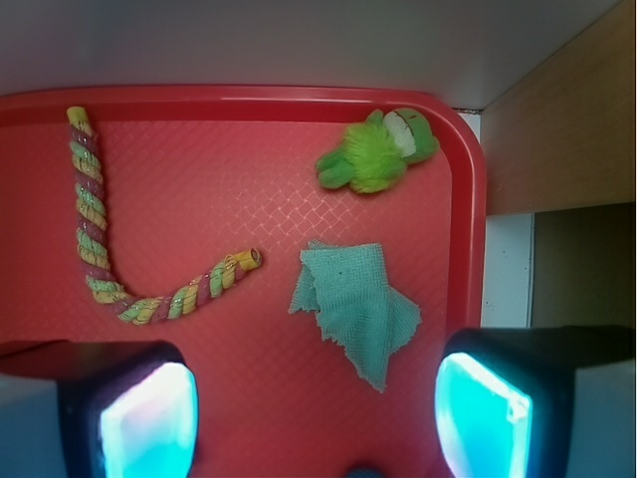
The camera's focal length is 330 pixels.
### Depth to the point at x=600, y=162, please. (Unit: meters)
0.134 meters

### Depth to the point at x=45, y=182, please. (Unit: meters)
0.232 meters

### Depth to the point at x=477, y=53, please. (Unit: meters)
0.173 meters

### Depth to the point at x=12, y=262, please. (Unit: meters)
0.234 meters

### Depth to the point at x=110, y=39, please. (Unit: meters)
0.170 meters

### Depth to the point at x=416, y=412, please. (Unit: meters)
0.232 meters

